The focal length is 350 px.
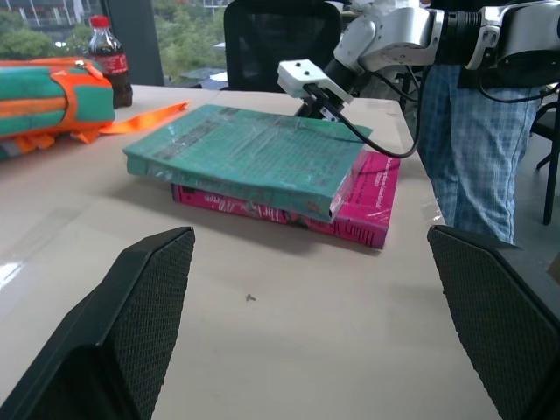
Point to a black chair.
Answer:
(281, 40)

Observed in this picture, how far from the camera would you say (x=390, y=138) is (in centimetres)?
52.5

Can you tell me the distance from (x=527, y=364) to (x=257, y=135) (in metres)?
0.356

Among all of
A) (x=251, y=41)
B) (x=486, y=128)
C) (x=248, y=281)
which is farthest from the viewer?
(x=251, y=41)

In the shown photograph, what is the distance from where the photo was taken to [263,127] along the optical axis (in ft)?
1.344

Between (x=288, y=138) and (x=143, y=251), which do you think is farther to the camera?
(x=288, y=138)

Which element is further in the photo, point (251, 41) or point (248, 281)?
point (251, 41)

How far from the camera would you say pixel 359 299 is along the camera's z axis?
259mm

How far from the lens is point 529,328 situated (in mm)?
62

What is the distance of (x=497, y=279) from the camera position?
0.233ft

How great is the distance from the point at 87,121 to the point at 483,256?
509 millimetres

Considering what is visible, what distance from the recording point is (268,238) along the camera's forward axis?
31.6 centimetres

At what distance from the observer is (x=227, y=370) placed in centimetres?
20.5

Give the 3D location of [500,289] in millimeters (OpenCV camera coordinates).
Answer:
(45, 16, 70)

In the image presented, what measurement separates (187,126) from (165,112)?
0.206m

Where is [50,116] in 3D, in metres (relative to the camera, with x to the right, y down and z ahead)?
(-0.269, -0.112, 0.401)

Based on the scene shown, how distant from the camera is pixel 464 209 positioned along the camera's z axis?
91.2cm

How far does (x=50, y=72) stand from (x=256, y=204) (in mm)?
319

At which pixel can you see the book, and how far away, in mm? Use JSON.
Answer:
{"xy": [245, 153], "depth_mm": 355}
